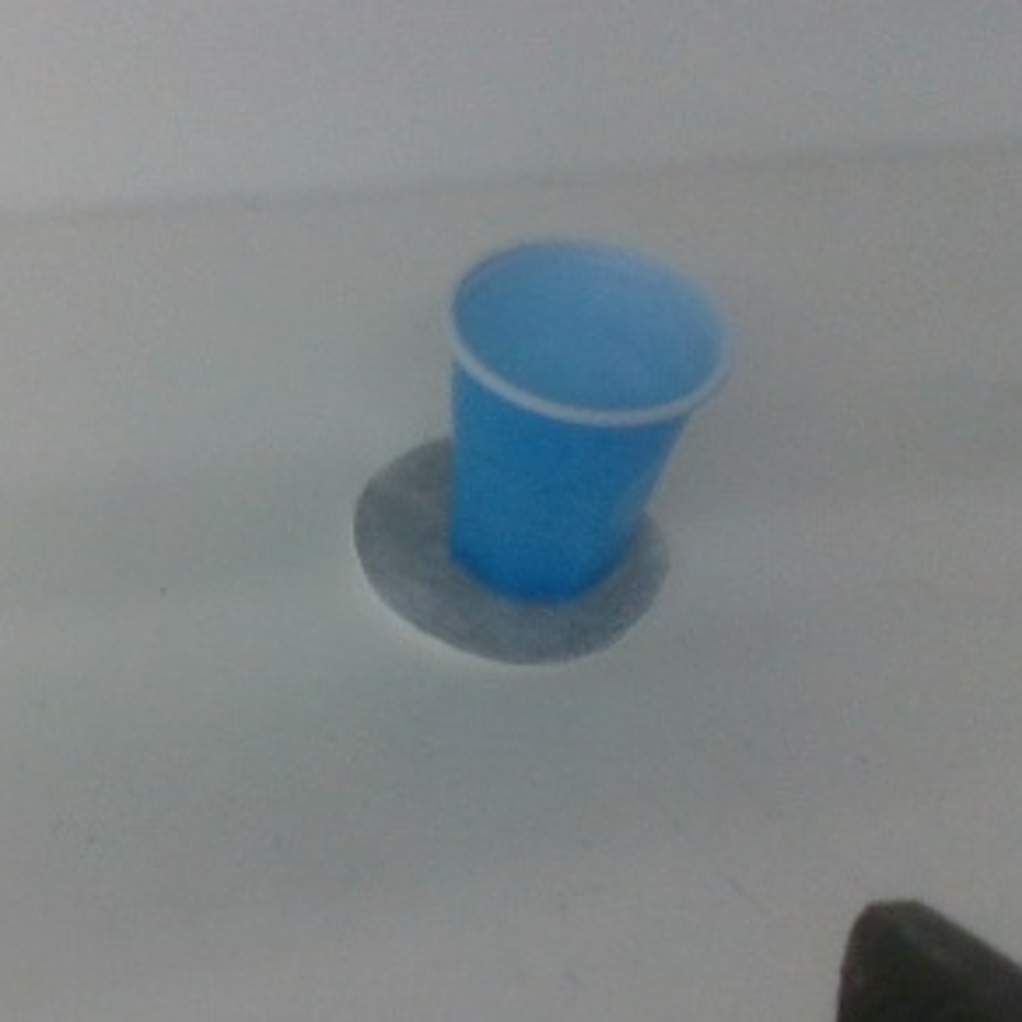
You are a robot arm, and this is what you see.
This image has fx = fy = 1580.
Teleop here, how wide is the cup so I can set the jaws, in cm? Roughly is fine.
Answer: approx. 6 centimetres
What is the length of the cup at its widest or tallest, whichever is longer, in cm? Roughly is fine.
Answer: approx. 9 centimetres
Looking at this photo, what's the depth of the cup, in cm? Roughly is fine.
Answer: approx. 42 centimetres
